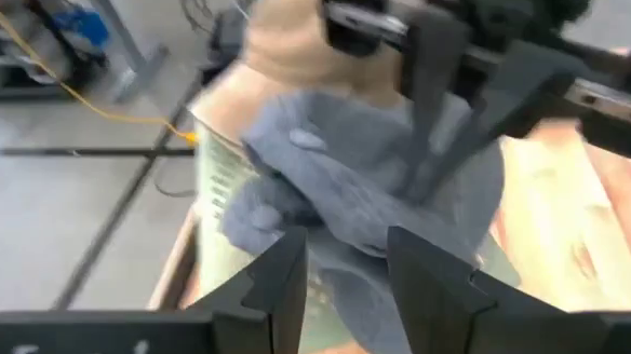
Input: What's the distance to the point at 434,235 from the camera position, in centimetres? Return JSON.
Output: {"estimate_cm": 17}
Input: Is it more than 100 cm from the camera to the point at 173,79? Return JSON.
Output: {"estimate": true}
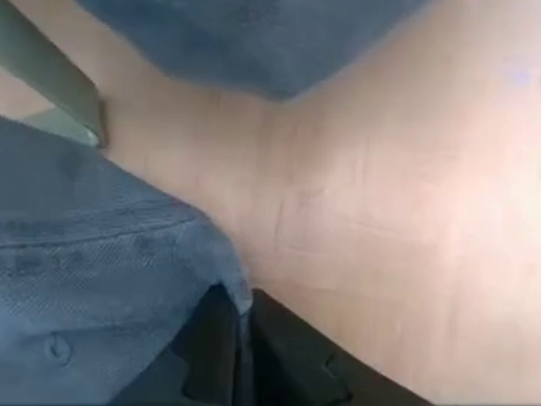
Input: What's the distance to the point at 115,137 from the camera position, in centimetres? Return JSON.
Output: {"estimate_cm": 11}
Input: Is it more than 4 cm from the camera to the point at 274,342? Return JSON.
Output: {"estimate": true}
